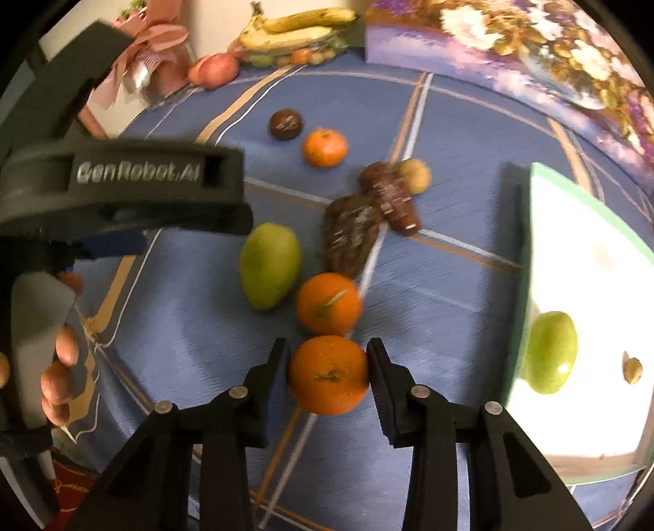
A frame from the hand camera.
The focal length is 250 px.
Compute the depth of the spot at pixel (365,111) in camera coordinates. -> About 22cm.
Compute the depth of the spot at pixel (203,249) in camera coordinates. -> About 19cm.
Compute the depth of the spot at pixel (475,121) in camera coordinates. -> About 19cm.
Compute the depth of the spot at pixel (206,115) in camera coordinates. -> About 28cm.
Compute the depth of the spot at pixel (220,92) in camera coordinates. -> About 31cm.
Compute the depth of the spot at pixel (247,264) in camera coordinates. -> About 14cm.
